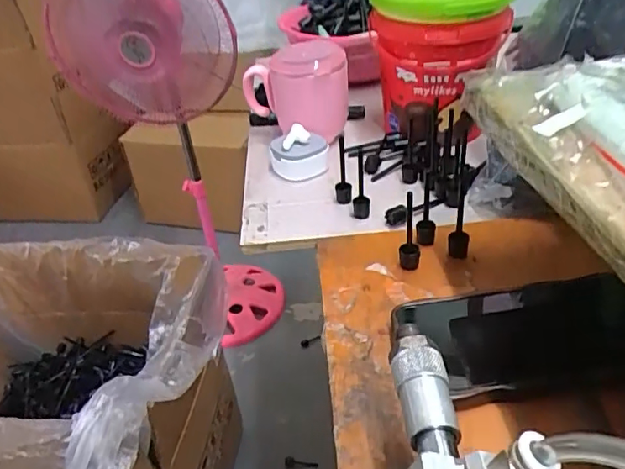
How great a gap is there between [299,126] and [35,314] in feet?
2.511

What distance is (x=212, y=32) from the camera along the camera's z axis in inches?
39.90

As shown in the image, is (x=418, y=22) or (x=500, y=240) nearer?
(x=500, y=240)

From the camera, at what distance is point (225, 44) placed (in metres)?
1.018

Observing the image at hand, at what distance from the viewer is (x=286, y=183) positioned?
53.6cm

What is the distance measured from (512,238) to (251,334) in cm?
101.6

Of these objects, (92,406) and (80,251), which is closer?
(92,406)

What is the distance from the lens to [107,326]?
3.472 feet

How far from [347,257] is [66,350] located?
842 mm

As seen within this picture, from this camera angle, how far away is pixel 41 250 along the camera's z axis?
957mm

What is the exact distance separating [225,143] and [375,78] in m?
0.881

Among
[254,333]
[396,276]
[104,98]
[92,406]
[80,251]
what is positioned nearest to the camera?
[396,276]

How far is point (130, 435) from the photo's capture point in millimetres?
629

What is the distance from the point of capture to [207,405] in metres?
0.885

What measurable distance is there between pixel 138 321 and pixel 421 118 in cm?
71.6

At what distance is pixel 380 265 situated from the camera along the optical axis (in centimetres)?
41.1

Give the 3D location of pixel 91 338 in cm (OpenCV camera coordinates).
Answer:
(-43.5, 20.4, 107.8)

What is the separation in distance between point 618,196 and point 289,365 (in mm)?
1112

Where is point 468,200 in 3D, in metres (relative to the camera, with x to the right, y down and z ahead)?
(0.139, -0.030, 0.487)

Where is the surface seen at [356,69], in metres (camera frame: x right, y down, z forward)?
(0.056, -0.208, 0.692)

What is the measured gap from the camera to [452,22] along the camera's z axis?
47.3cm

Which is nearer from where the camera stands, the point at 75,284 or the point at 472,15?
the point at 472,15

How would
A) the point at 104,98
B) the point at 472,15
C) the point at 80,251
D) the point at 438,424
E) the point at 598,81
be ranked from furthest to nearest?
the point at 104,98 > the point at 80,251 > the point at 472,15 > the point at 598,81 > the point at 438,424
